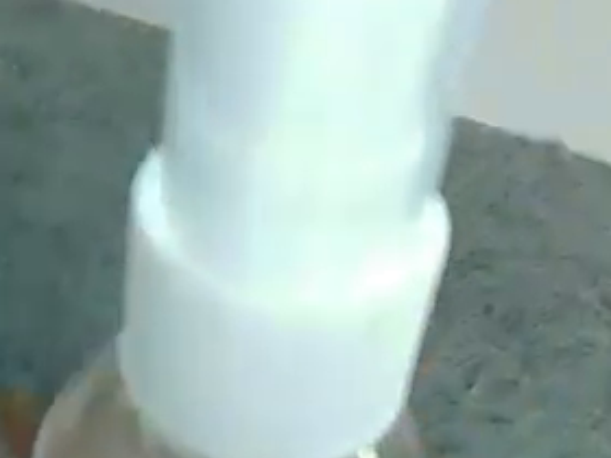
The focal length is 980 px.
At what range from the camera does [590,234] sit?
1.024ft

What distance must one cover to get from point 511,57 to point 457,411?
11.4 centimetres

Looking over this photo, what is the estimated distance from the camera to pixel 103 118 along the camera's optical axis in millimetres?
313

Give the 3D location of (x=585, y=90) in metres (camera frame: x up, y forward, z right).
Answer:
(0.043, 0.315, 0.087)

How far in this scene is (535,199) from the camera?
31.7 cm

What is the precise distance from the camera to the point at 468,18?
0.303 meters

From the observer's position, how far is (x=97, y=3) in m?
0.340

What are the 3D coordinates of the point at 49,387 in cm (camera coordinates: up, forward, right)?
(-4.2, 25.6, -6.8)

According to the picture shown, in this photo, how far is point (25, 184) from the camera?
29.4 cm

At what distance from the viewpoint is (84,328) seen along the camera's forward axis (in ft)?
0.878

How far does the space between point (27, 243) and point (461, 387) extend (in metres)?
0.130

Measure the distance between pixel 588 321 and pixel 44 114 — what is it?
0.178 metres

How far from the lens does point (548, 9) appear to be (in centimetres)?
29.9

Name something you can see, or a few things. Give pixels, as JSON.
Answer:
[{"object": "capped bottle", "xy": [269, 323]}]
